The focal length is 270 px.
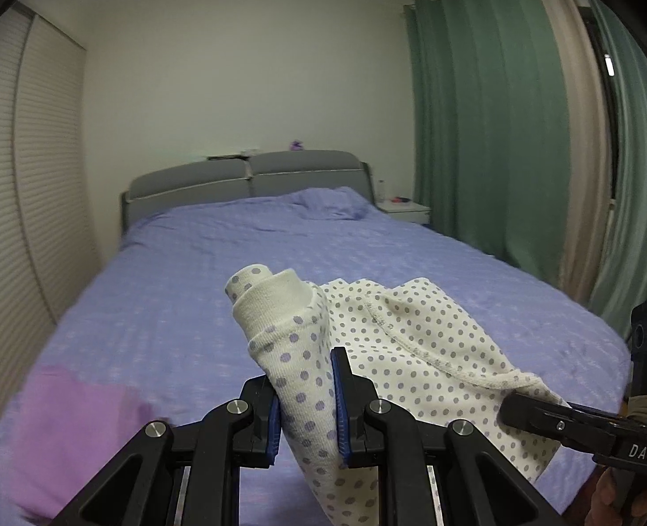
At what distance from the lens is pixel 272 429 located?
0.073 m

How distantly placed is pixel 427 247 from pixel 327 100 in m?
1.570

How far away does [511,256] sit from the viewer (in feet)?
4.877

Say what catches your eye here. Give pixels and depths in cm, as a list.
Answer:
- bed [222, 260]: 96.2 cm

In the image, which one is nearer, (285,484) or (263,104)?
(285,484)

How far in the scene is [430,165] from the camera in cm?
206.8

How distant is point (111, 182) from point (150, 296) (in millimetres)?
1584

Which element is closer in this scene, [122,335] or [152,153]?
[122,335]

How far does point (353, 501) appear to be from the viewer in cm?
7.9

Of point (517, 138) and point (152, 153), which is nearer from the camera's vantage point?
point (517, 138)

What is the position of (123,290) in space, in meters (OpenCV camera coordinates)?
(-0.700, 0.083, 0.760)

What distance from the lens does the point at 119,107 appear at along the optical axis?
4.663 ft

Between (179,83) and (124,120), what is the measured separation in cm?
52.0

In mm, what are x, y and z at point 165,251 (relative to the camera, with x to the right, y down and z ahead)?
(-717, -64, 1089)

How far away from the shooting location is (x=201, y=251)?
41.69 inches

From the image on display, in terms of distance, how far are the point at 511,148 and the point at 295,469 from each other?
1846mm

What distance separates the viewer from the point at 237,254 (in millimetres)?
1006

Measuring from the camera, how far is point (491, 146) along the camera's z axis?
1.419m
